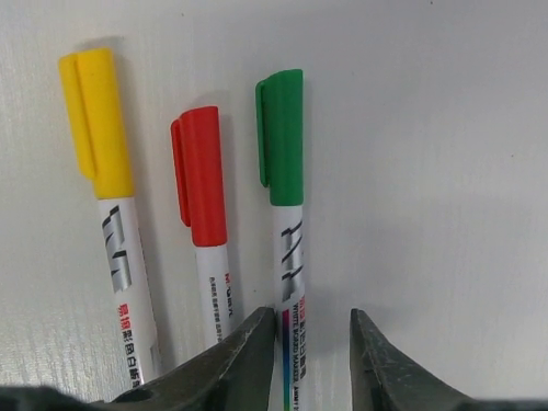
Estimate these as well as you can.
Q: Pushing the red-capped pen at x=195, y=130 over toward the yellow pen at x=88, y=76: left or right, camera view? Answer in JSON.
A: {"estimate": "left"}
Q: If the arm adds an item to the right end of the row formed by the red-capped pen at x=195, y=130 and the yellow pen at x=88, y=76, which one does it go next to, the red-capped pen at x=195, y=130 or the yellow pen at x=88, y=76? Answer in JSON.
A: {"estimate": "the red-capped pen"}
